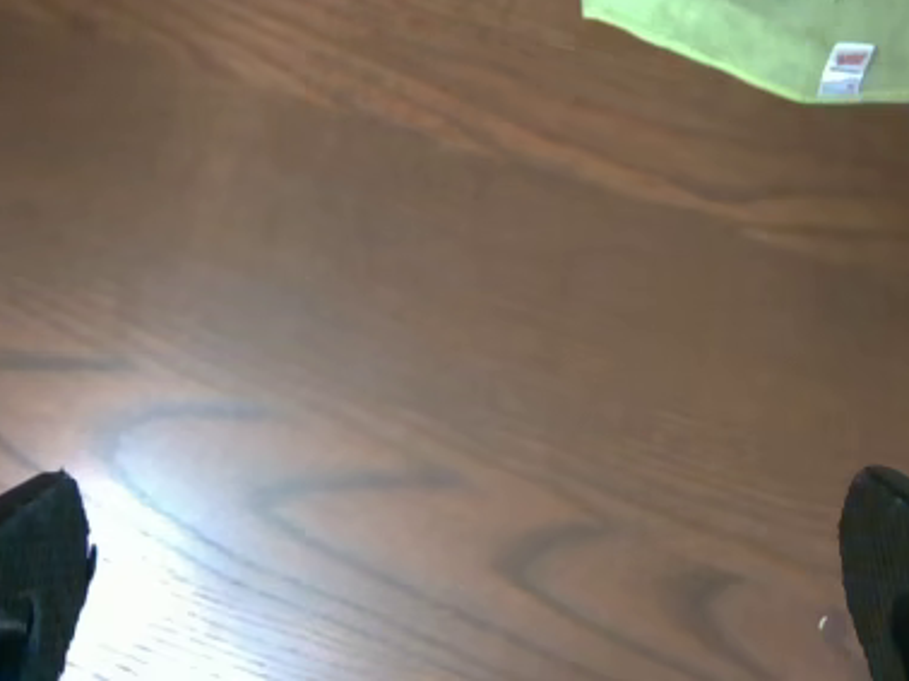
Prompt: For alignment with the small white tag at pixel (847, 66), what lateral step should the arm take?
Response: right: 22.7 cm

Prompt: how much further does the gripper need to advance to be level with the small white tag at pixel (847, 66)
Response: roughly 38.3 cm

